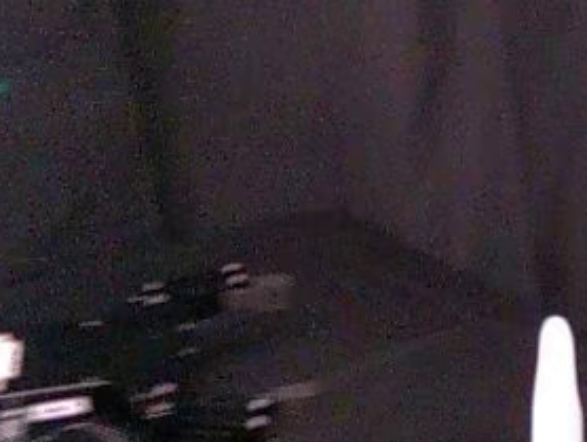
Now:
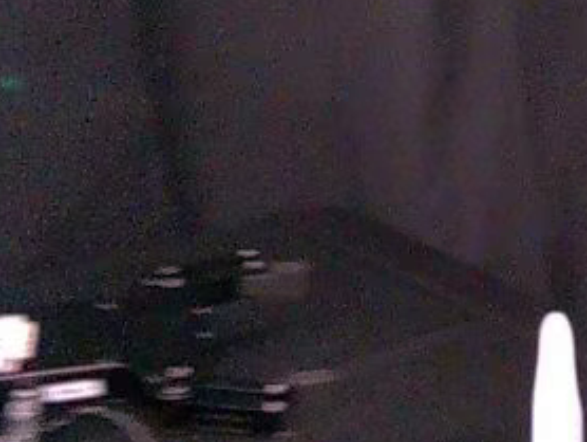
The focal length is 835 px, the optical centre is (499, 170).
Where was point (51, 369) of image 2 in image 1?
[36, 388]
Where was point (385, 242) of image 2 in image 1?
[373, 245]
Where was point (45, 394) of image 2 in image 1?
[30, 413]
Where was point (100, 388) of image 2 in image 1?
[84, 405]
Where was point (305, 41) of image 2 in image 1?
[290, 44]
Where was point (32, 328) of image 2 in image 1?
[17, 348]
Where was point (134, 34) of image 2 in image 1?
[118, 40]
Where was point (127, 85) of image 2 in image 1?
[112, 91]
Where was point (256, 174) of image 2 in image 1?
[243, 178]
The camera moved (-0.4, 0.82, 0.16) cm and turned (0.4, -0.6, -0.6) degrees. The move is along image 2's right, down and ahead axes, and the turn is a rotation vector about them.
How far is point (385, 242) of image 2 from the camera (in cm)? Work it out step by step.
In image 1: (373, 245)
Lens distortion: small
Corrected for the turn = (373, 245) rotated by (-0.4, 0.6, 0.6) degrees = (381, 249)
Disparity in y = 249 − 242 = 7 px, too small to triangulate
Depth by eye ≈ 82.0 cm
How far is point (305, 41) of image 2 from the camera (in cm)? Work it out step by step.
In image 1: (290, 44)
Lens distortion: small
Corrected for the turn = (290, 44) rotated by (-0.4, 0.6, 0.6) degrees = (301, 48)
Disparity in y = 48 − 41 = 7 px, too small to triangulate
Depth by eye ≈ 85.7 cm
